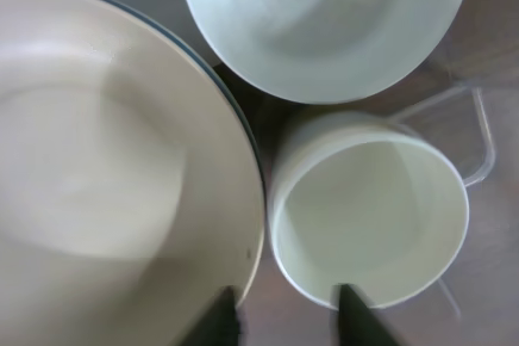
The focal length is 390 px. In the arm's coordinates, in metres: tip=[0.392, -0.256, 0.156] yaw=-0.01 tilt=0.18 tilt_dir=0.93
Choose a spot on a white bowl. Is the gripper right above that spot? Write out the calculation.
White bowl: at (323, 23)
Going straight down, the gripper lands at: (273, 201)
Gap right in the image ≈ 0.031 m
Gap up in the image ≈ 0.071 m
Image right, in the arm's axes = (cos(yaw), sin(yaw)) = (cos(-0.01), sin(-0.01)) = (1.000, -0.010)
Image up, in the arm's axes = (-sin(yaw), cos(yaw)) = (0.010, 1.000)
Move = gap right * image right + gap up * image up = 0.031 * (1.000, -0.010) + 0.071 * (0.010, 1.000) = (0.032, 0.071) m
Goal = tip + move = (0.392, -0.256) + (0.032, 0.071) = (0.424, -0.185) m
Distance to move = sqrt(0.032^2 + 0.071^2) = 0.078 m
Lined up (within 0.02 m)? 0.078 >= 0.02, so no
